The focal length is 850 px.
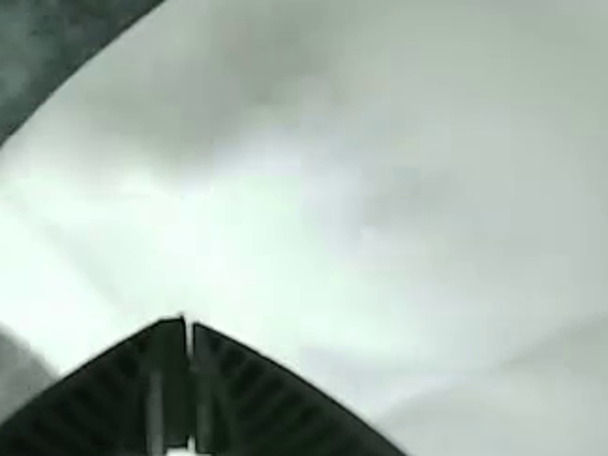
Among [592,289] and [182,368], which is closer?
[182,368]

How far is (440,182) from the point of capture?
0.16 meters

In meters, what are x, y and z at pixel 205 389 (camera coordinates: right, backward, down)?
(-0.014, -0.119, 0.022)

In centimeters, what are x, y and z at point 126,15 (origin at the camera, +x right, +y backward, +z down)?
(-3.0, -14.0, -3.6)

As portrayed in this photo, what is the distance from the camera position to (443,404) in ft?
0.62

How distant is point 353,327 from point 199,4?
0.07 metres

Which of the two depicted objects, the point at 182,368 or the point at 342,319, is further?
the point at 342,319

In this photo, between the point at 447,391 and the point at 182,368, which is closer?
the point at 182,368

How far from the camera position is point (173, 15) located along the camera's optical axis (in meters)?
0.14

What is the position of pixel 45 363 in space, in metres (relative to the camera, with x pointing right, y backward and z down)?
(-0.053, -0.174, 0.028)

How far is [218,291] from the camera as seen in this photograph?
166mm

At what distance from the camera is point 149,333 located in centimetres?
12.5

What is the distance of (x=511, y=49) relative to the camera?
0.15 meters

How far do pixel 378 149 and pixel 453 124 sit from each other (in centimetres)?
1.4

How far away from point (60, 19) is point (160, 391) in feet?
0.21

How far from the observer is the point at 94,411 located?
10.7cm

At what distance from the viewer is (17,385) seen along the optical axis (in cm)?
17.7

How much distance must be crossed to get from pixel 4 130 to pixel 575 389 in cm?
12.8

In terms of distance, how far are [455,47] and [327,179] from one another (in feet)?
0.10

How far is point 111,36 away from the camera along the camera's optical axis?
0.14 metres

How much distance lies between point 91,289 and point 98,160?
0.03m
